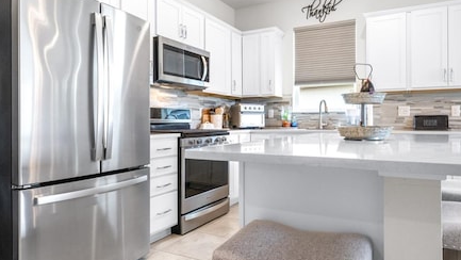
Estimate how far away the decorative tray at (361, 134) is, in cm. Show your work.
Opposite edges: (339, 133), (391, 133)
Actual size ~ 24.3 cm
Size in pixels = 391 - 339 = 52 px
Focal length ~ 310 px
Distance from the camera = focal length * actual size / size in pixels = 310 * 24.3 / 52 = 144.9 cm
